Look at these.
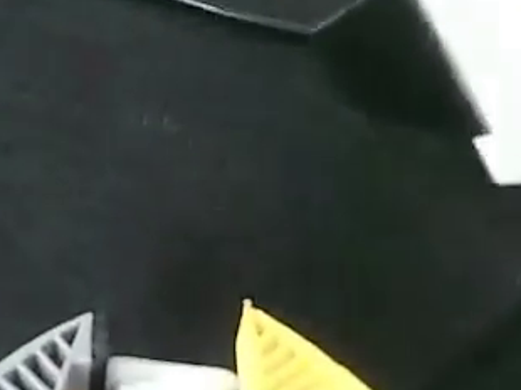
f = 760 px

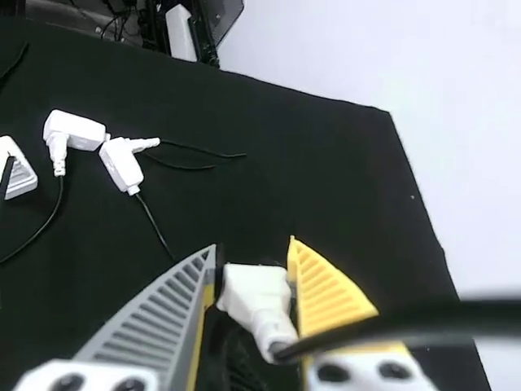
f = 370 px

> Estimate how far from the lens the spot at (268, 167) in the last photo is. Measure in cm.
Around 46.8 cm.
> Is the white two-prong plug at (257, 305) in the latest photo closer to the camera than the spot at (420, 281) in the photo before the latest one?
Yes.
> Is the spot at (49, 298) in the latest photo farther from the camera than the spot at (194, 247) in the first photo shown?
Yes.
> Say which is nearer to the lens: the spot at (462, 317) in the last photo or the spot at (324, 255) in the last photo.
The spot at (462, 317) in the last photo.
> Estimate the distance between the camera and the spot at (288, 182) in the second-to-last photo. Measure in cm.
Around 20.6 cm.
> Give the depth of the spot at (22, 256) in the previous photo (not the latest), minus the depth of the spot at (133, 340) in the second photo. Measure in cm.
11.2 cm.
